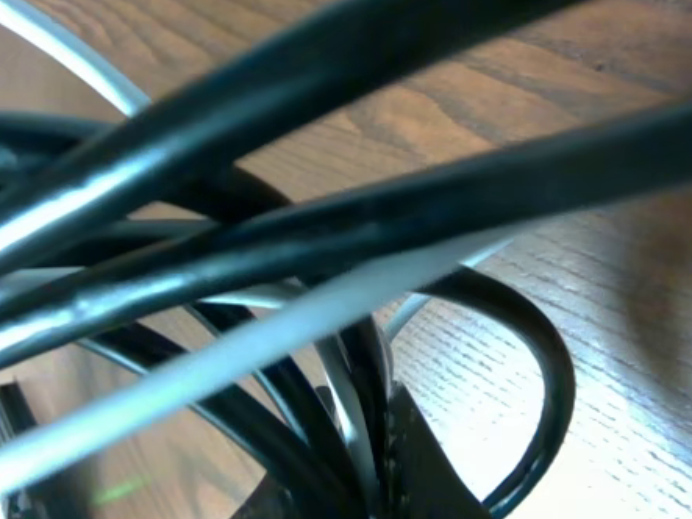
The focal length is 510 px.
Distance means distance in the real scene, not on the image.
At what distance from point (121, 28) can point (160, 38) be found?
0.06 m

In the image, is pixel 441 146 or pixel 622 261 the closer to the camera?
pixel 622 261

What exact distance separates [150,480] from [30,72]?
398 mm

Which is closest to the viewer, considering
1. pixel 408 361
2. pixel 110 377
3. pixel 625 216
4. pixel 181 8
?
pixel 625 216

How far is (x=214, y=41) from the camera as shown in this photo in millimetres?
261

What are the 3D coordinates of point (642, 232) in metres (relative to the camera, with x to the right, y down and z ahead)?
(0.076, -0.007, 0.129)

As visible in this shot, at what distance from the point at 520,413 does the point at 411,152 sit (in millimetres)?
93

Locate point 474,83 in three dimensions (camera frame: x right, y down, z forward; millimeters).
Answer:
(41, -56, 160)

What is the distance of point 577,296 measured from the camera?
0.465 feet

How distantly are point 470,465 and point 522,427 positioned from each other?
0.03m

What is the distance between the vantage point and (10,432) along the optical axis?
20.30 inches

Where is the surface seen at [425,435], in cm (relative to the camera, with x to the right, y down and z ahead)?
(1.2, 2.6, 7.4)

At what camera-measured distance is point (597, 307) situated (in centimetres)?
13.8

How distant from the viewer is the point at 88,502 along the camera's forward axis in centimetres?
42.2

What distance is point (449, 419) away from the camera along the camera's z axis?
0.567ft

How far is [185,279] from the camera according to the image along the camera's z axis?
6.1 centimetres

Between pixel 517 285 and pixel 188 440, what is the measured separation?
227 mm

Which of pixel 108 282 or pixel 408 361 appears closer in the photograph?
pixel 108 282

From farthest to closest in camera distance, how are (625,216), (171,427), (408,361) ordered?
1. (171,427)
2. (408,361)
3. (625,216)

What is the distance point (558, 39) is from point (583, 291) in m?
0.07

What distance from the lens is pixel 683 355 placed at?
0.12 m

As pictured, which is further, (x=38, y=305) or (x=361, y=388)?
(x=361, y=388)

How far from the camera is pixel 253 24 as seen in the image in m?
0.24
